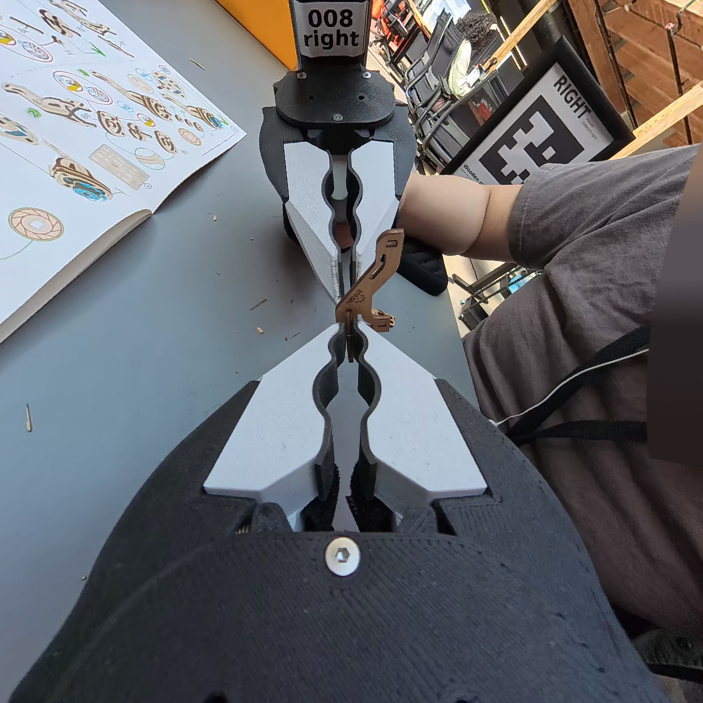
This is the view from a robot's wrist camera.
Looking through the camera, point (153, 503) is about 6 centimeters away.
Of the grey table seen at (152, 380) and the open instruction booklet seen at (95, 133), the one farther from the camera is the open instruction booklet.
Of point (3, 235) and point (349, 95), nearest the camera position is point (3, 235).
For point (510, 250) versus point (177, 309), the deeper object is point (510, 250).
